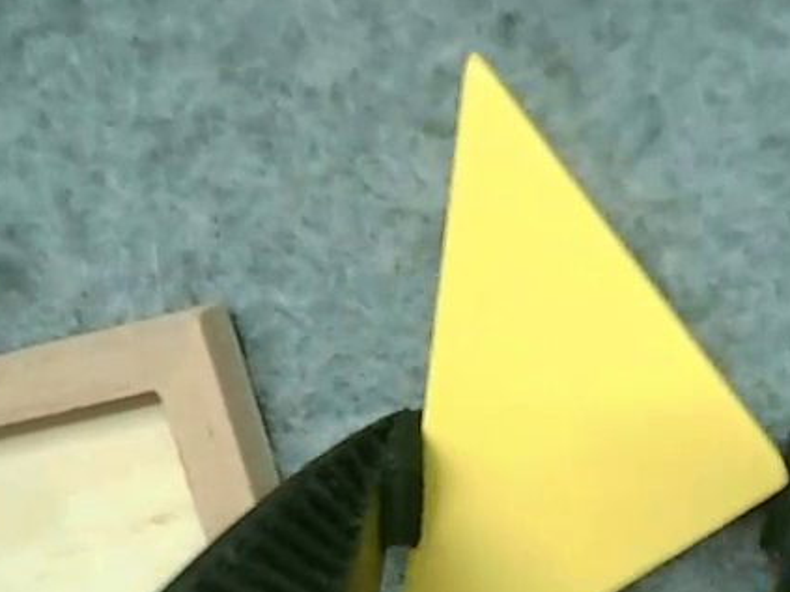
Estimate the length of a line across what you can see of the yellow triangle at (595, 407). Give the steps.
Physical size ≈ 4.3 cm
Edge pixels: (428, 388), (757, 426)
Size in the image = √((757 − 428)² + (426 − 388)²) = 331 px
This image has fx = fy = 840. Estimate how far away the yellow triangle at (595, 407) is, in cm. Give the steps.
Distance from the camera = focal length × physical size / size in the image = 840 × 4.3 / 331 = 10.9 cm
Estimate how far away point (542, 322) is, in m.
0.11
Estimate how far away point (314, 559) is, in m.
0.09
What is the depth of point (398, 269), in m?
0.12
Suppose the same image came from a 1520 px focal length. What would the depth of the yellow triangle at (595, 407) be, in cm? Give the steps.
Distance from the camera = focal length × physical size / size in the image = 1520 × 4.3 / 331 = 19.7 cm
